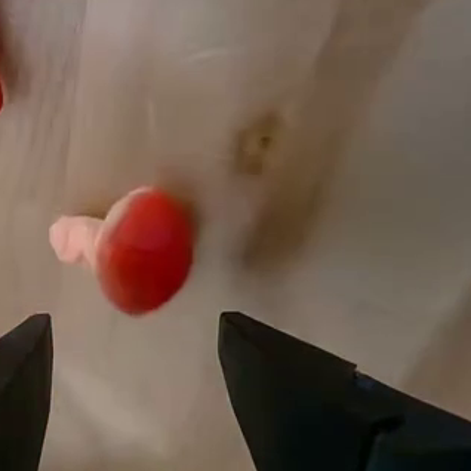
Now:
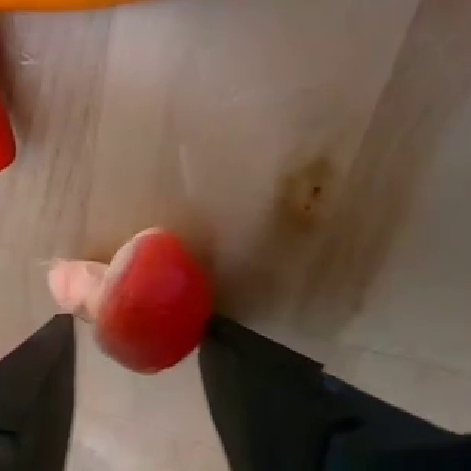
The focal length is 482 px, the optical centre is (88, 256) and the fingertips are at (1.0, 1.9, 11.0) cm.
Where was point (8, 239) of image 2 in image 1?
out of view
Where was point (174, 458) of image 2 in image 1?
[146, 396]
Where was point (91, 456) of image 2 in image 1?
[67, 391]
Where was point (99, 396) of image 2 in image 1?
[80, 333]
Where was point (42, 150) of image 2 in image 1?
[27, 100]
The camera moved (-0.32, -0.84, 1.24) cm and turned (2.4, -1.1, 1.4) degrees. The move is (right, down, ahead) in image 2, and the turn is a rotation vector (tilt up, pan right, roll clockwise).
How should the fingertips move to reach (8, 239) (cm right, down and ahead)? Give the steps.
Match in image 1: out of view, so can't triangulate
Estimated depth ~ 11.0 cm
Right of the camera = (x - centre x) * depth / focal length = (8 - 88) * 11.0 / 482 = -1.8 cm
Down from the camera = (y - centre y) * depth / focal length = (239 - 256) * 11.0 / 482 = -0.4 cm
From the fingertips = (right, down, depth) - fingertips = (-1.8, -0.4, 11.0) - (1.0, 1.9, 11.0) = (-2.8, -2.3, 0.0) cm
Between the fingers? no
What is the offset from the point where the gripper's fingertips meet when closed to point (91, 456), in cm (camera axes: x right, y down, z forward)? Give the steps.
Match in image 1: (67, 391)
Lens distortion: small
Without the rotation = (67, 391) rotated by (-2.4, 1.1, -1.4) degrees = (80, 413)
Parallax in y = 413 - 456 = -43 px
Pixels from centre = 413 - 256 = 157 px
Depth = (focal length * move down - pixels from centre * move ahead) / parallax = (482 * (-0.84) - 157 * 1.24) / (-43) = (-404.88 - 194.68) / (-43) = -599.56 / (-43) = 13.9 cm
Right of the camera = (x - centre x) * depth / focal length = (91 - 88) * 13.9 / 482 = 0.1 cm
Down from the camera = (y - centre y) * depth / focal length = (456 - 256) * 13.9 / 482 = 5.8 cm
From the fingertips = (right, down, depth) - fingertips = (0.1, 5.8, 13.9) - (1.0, 1.9, 11.0) = (-0.9, 3.9, 2.9) cm
Between the fingers? no
